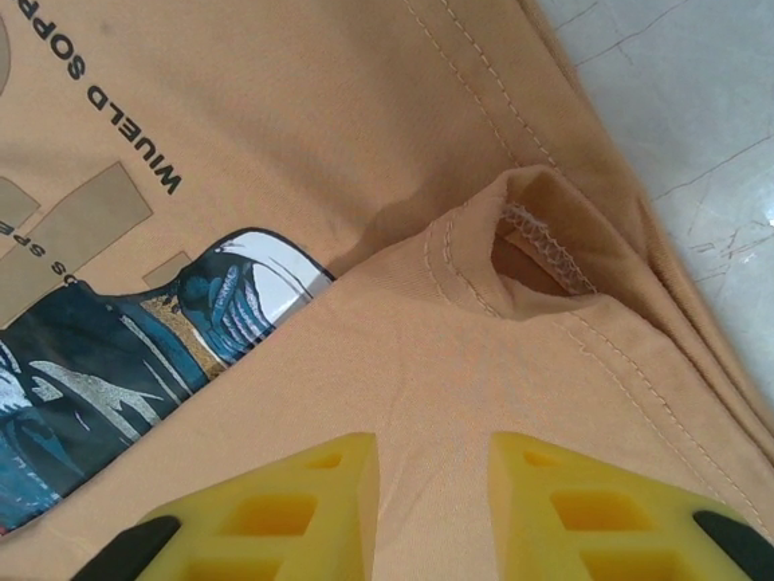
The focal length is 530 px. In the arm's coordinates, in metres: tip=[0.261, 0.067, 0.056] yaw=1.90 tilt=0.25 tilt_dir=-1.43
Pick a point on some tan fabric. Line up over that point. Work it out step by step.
Tan fabric: at (332, 90)
Spot straight below the gripper: (476, 323)
Gap right in the picture ≈ -0.034 m
Gap up in the picture ≈ 0.057 m
Picture right, in the arm's axes = (cos(yaw), sin(yaw)) = (cos(1.90), sin(1.90)) = (-0.323, 0.946)
Picture up, in the arm's axes = (-sin(yaw), cos(yaw)) = (-0.946, -0.323)
Move = gap right × picture right + gap up × picture up = -0.034 × (-0.323, 0.946) + 0.057 × (-0.946, -0.323) = (-0.043, -0.051) m
Target = tip + move = (0.261, 0.067) + (-0.043, -0.051) = (0.218, 0.016) m
Length of the move = √((-0.043)² + (-0.051)²) = 0.067 m
Lined up before the move (within 0.02 m)? 0.067 ≥ 0.02, so no
